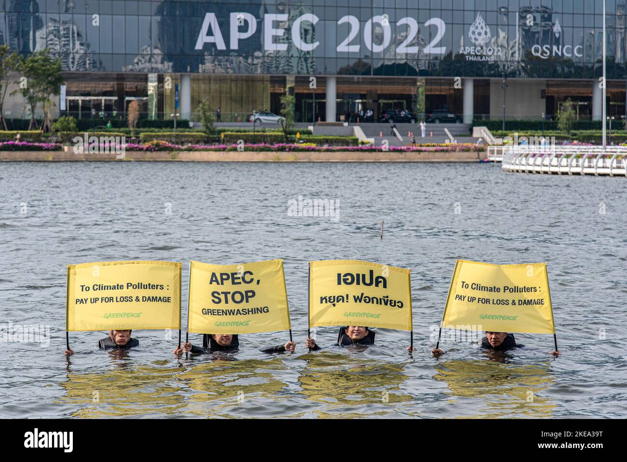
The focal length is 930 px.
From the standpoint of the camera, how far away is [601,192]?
144ft

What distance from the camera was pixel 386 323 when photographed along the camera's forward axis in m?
11.6

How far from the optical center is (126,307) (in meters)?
11.3

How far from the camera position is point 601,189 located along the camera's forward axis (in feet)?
148

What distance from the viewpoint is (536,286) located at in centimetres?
1166

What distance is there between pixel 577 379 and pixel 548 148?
51310mm

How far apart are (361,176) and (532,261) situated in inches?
1240

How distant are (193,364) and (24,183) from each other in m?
37.1

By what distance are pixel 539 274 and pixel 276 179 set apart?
1563 inches

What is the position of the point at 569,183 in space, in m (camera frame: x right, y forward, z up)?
(13.78, 49.91, 2.57)

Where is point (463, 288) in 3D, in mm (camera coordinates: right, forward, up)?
(1885, 11688, -729)

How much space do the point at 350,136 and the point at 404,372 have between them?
221ft

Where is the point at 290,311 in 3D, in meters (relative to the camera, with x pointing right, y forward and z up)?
(-0.39, 16.00, -1.38)

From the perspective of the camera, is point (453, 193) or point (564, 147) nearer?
point (453, 193)

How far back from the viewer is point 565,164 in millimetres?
56219

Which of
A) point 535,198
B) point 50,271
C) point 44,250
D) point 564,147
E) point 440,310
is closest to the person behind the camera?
point 440,310

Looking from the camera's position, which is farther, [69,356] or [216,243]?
[216,243]

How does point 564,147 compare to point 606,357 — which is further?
point 564,147

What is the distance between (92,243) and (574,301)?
14.2 m

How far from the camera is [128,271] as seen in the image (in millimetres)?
11406

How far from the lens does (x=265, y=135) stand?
73.1 meters

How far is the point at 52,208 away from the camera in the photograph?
3547cm

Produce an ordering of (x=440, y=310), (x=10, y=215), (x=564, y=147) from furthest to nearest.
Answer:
(x=564, y=147) > (x=10, y=215) > (x=440, y=310)
